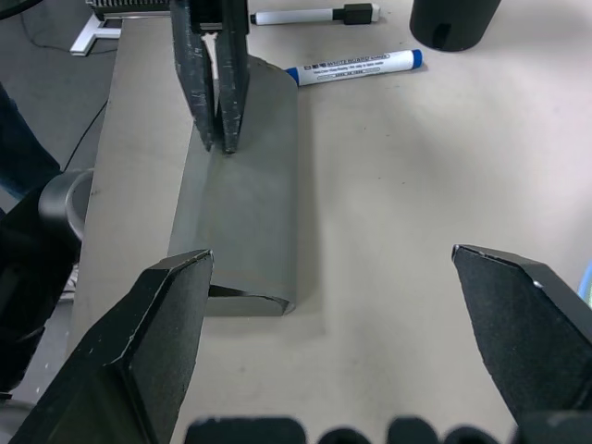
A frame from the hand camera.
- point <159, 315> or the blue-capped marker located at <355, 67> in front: point <159, 315>
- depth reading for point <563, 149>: 242 millimeters
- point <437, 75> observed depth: 282 millimeters
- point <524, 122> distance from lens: 255 millimeters
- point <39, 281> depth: 324 millimeters
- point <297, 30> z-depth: 317 millimeters
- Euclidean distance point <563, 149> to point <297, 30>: 224 millimeters
